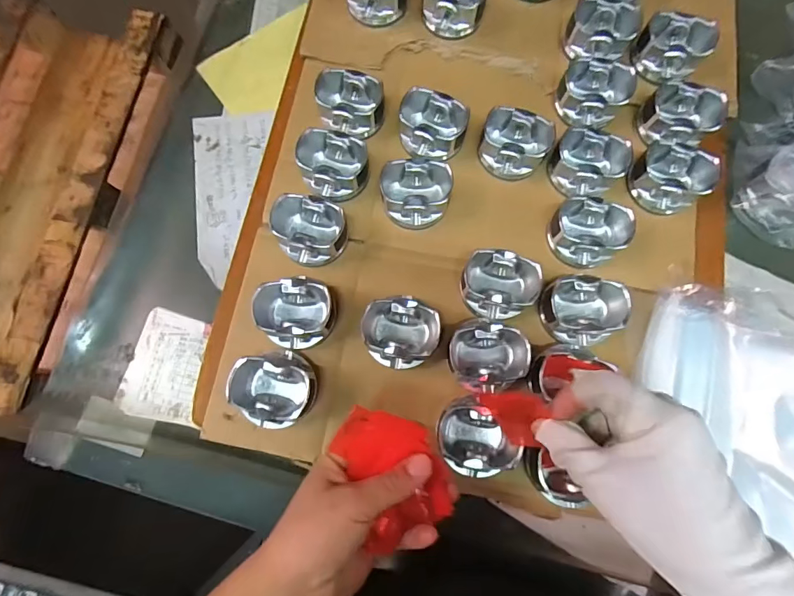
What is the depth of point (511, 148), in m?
0.430
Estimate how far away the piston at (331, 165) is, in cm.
44.3
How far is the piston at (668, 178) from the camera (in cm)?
44.1
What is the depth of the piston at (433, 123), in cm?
45.5
